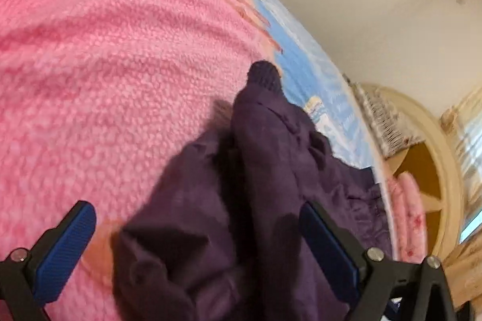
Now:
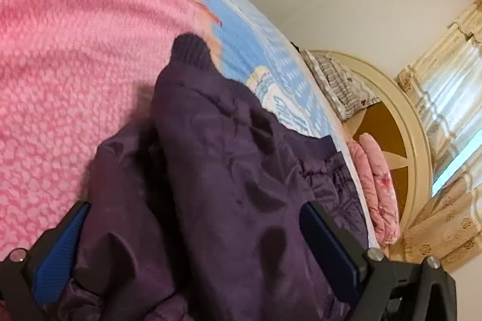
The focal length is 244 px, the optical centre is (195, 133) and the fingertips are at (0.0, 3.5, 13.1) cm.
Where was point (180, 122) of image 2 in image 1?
[257, 132]
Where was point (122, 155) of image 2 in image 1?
[204, 155]
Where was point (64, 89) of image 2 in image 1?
[158, 92]
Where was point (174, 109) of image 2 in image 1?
[253, 121]
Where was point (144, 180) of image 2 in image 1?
[218, 176]
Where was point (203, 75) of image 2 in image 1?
[275, 98]
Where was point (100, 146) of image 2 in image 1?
[186, 145]
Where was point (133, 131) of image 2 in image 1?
[213, 137]
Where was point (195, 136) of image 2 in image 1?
[269, 144]
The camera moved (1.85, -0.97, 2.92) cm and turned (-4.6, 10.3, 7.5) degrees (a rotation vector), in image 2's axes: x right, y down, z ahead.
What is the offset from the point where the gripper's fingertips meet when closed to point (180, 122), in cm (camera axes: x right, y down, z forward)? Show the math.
In image 1: (257, 132)
Lens distortion: small
With the camera's turn undone = (257, 132) rotated by (4.6, -10.3, -7.5) degrees = (210, 108)
Shift in x = 210 − 180 = 30 px
Pixels from centre = 210 − 195 = 15 px
Depth = (focal length × move right − pixels from centre × move ahead) / shift = (244 × 1.85 − 15 × 2.92) / 30 = (451.4 − 43.8) / 30 = 407.6 / 30 = 13.6 cm
Right of the camera = (x − centre x) × depth / focal length = (180 − 195) × 13.6 / 244 = -0.8 cm
Down from the camera = (y − centre y) × depth / focal length = (122 − 133) × 13.6 / 244 = -0.6 cm
From the fingertips = (right, down, depth) − fingertips = (-0.8, -0.6, 13.6) − (0.0, 3.5, 13.1) = (-0.8, -4.1, 0.5) cm
Is that point where the fingertips would close? no
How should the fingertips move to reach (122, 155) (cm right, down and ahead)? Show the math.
In image 1: (204, 155)
Lens distortion: small
With the camera's turn undone = (204, 155) rotated by (4.6, -10.3, -7.5) degrees = (162, 137)
Shift in x = 162 − 122 = 40 px
Pixels from centre = 162 − 195 = -33 px
Depth = (focal length × move right − pixels from centre × move ahead) / shift = (244 × 1.85 − (-33) × 2.92) / 40 = (451.4 − (-96.36)) / 40 = 547.76 / 40 = 13.7 cm
Right of the camera = (x − centre x) × depth / focal length = (122 − 195) × 13.7 / 244 = -4.1 cm
Down from the camera = (y − centre y) × depth / focal length = (155 − 133) × 13.7 / 244 = 1.2 cm
From the fingertips = (right, down, depth) − fingertips = (-4.1, 1.2, 13.7) − (0.0, 3.5, 13.1) = (-4.1, -2.3, 0.6) cm
Is that point where the fingertips would close? no
